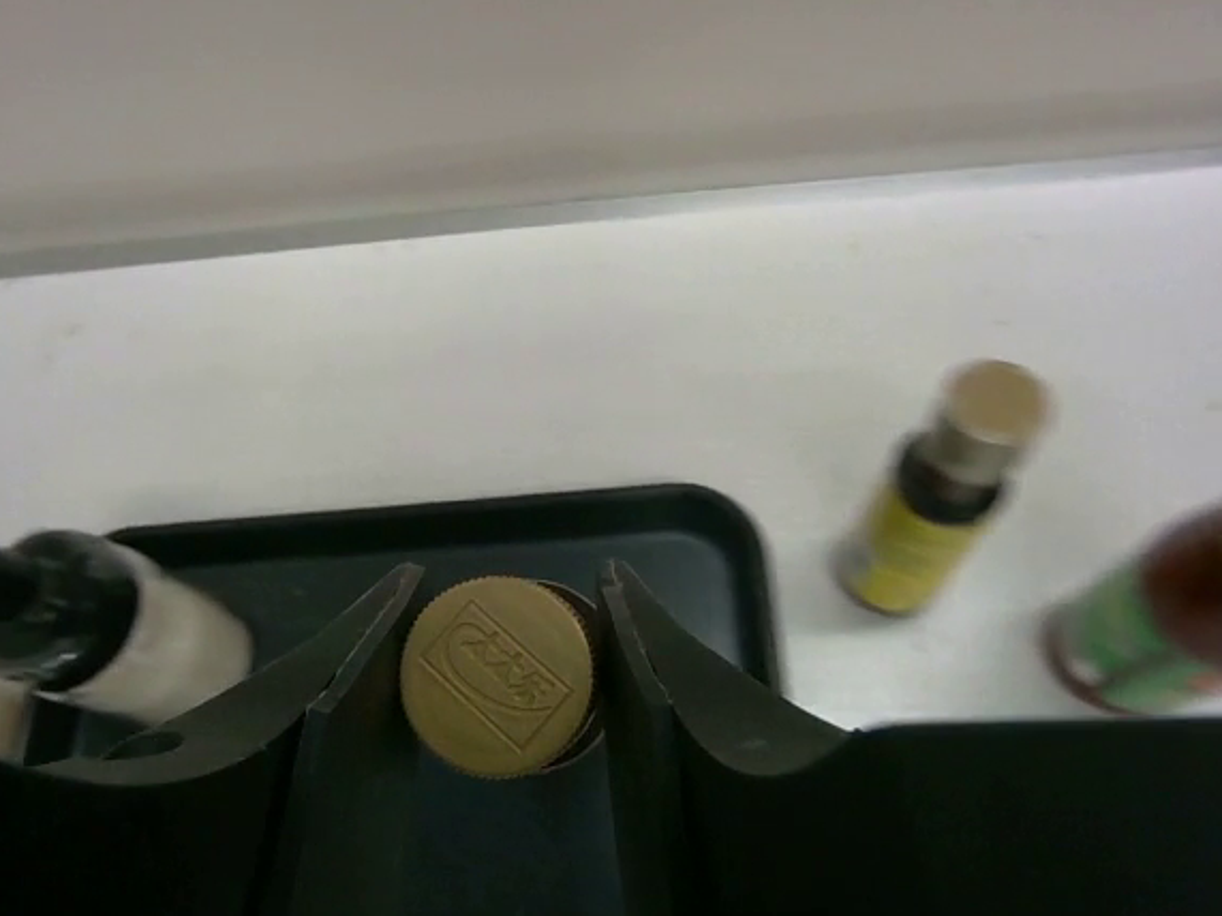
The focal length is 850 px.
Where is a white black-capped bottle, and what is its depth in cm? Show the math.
Location: (82, 621)
Edges: (59, 699), (120, 546)
Span in pixels = √((120 − 59)² + (699 − 546)²) = 165 px
Physical span ≈ 6.0 cm
Depth = focal length × physical span ÷ span in pixels = 850 × 6.0 ÷ 165 = 30.9 cm
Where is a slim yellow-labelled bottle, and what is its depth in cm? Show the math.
Location: (944, 489)
Edges: (898, 459), (989, 514)
Span in pixels = √((989 − 898)² + (514 − 459)²) = 106 px
Physical span ≈ 3.3 cm
Depth = focal length × physical span ÷ span in pixels = 850 × 3.3 ÷ 106 = 26.5 cm
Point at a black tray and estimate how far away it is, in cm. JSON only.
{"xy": [510, 895], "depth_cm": 33.9}
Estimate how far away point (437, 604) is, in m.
0.118
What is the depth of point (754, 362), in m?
0.425
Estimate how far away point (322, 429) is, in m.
0.450
